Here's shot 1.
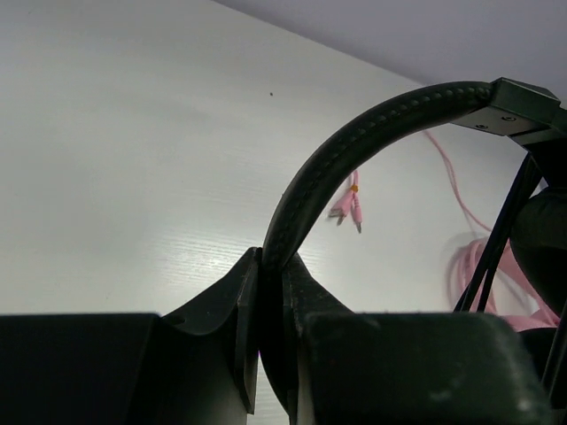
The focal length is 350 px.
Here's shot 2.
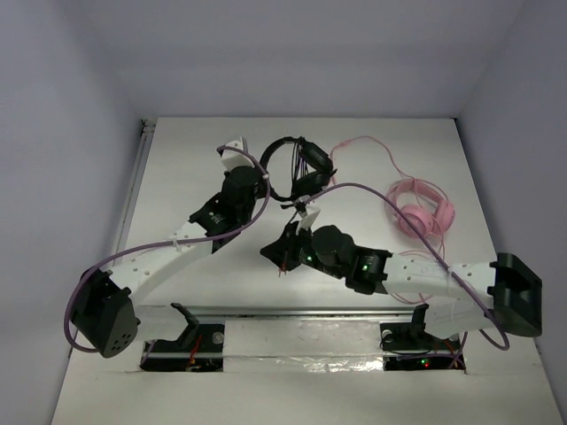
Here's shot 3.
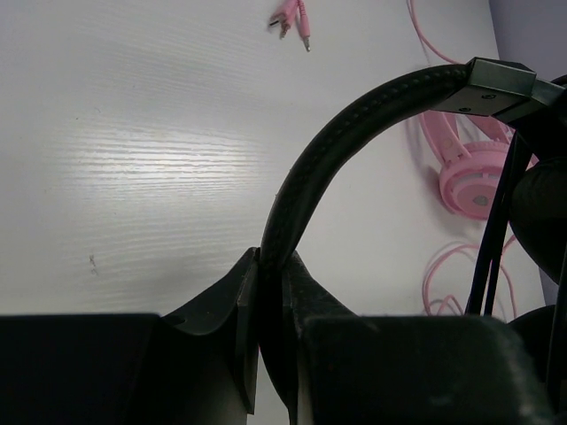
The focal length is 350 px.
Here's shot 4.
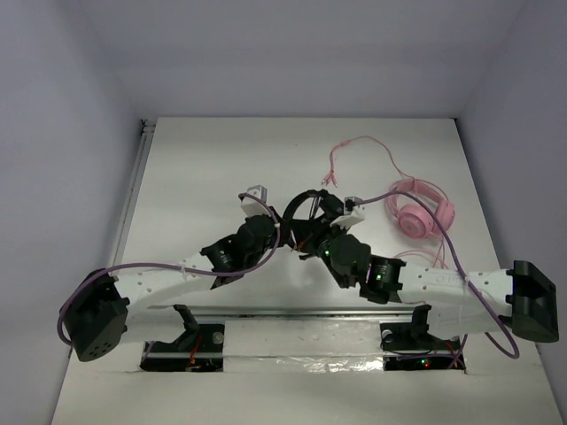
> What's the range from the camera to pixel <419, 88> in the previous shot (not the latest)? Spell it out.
Twelve centimetres
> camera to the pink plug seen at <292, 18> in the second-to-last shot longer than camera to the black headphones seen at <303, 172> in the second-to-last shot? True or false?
True
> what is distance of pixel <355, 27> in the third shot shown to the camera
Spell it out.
Forty-one centimetres
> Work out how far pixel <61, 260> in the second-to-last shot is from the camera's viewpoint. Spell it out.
Twenty-two centimetres
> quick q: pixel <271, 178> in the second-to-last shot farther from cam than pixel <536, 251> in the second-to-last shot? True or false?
True
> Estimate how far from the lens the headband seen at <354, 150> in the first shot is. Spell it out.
Eleven centimetres
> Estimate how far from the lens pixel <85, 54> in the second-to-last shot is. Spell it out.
Twenty-four centimetres
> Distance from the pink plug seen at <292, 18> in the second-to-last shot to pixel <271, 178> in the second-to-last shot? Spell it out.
Seventeen centimetres
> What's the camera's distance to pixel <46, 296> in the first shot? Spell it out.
Twenty-nine centimetres
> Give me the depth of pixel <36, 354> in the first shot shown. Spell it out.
Three centimetres
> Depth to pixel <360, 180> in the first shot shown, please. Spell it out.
Forty-nine centimetres
